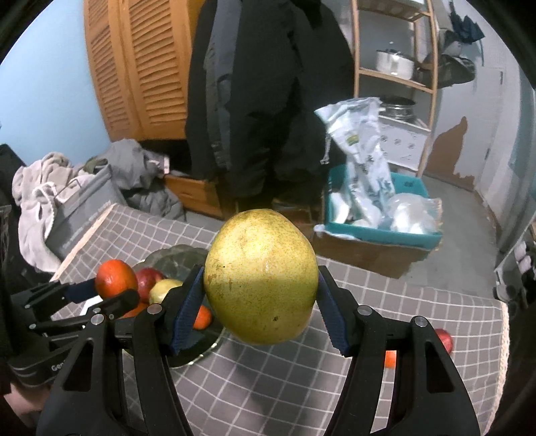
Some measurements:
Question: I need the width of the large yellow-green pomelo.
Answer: 5.9 cm wide.

